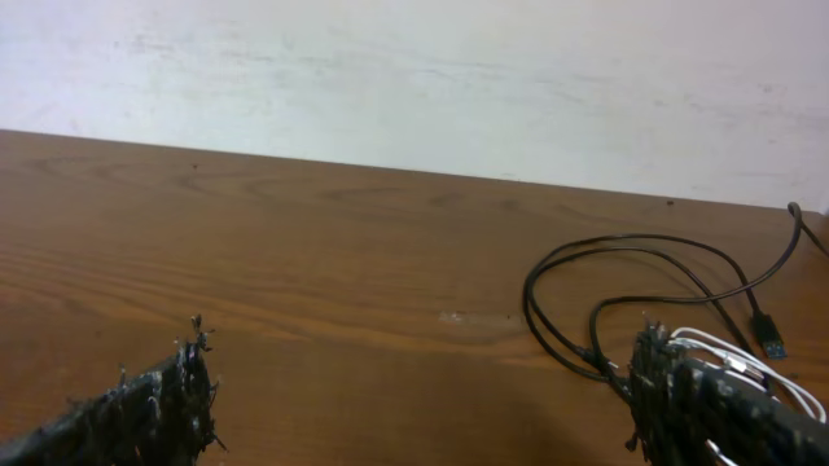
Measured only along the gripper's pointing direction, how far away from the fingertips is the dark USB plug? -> Around 216 millimetres
